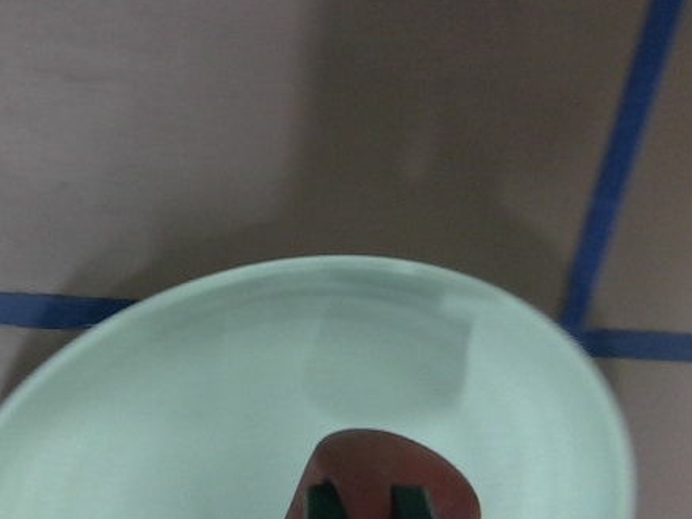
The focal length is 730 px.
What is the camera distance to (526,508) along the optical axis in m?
0.238

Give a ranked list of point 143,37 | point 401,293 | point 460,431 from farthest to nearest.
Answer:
1. point 460,431
2. point 401,293
3. point 143,37

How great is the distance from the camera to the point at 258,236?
19.8 centimetres

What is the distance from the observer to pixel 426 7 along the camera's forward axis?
187mm

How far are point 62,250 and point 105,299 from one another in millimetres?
17

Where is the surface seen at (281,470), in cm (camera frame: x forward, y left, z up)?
(22.0, 2.0, -6.4)

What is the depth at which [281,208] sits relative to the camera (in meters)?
0.196

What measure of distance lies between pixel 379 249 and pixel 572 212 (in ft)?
0.187

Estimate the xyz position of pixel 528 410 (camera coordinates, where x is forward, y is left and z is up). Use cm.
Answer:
(22.1, -5.4, -4.5)

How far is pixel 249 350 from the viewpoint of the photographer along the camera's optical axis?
202 mm

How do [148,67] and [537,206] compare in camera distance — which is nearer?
[148,67]

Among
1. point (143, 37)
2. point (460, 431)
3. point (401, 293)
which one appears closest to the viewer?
point (143, 37)

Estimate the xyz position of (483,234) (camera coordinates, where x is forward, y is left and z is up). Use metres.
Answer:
(0.211, -0.039, 0.007)

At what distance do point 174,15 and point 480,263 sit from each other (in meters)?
0.107

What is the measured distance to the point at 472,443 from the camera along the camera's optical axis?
0.230m

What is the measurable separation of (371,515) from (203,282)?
6.4 cm

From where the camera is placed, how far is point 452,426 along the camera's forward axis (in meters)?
0.227

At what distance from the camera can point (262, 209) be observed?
19.5 cm

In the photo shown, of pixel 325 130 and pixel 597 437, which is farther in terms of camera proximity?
pixel 597 437

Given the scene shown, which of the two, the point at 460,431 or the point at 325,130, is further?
the point at 460,431

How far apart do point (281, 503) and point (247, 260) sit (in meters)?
0.079

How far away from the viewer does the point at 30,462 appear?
7.49 inches

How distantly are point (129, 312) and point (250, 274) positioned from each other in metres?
0.030
